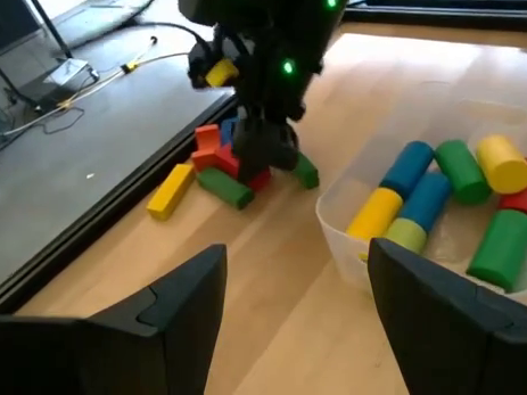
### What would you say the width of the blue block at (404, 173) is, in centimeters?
2.7 cm

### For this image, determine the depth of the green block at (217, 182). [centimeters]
41.3 cm

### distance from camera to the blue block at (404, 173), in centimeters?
33.8 cm

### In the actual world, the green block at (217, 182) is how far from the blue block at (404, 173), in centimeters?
19.4 cm

